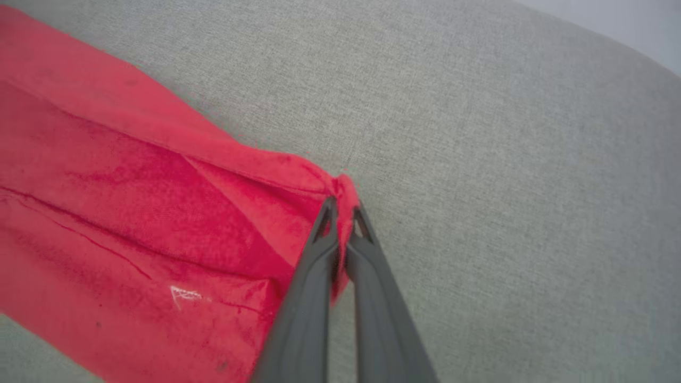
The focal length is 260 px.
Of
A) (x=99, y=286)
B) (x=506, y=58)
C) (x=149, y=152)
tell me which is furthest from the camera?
(x=506, y=58)

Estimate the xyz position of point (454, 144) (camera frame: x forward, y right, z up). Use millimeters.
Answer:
(186, 83, 31)

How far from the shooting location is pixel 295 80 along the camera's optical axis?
195 mm

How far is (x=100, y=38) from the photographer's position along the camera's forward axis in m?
0.20

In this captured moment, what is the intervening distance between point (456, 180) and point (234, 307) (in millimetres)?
159

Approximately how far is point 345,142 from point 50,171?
20.1 cm

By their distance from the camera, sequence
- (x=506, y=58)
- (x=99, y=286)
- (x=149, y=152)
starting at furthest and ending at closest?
(x=506, y=58)
(x=149, y=152)
(x=99, y=286)

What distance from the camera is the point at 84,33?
0.675ft

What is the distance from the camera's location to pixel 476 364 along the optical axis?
5.83 inches

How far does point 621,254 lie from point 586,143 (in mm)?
85

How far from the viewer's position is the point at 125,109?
16.5cm

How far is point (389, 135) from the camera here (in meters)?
0.18

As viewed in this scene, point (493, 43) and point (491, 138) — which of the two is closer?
point (491, 138)

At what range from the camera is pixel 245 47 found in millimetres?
204

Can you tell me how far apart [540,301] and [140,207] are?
0.851ft

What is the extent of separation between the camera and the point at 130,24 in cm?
21.0

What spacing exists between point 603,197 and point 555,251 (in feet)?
0.21

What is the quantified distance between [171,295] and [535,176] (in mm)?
248

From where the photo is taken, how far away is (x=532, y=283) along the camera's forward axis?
0.16m

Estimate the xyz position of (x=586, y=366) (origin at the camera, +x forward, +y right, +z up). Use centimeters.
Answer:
(15.0, 15.3, -11.1)

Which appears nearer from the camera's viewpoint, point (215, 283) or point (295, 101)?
point (215, 283)

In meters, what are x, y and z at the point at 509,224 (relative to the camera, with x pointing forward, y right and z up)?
(0.172, 0.114, -0.024)

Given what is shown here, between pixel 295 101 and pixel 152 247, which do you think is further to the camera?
pixel 295 101
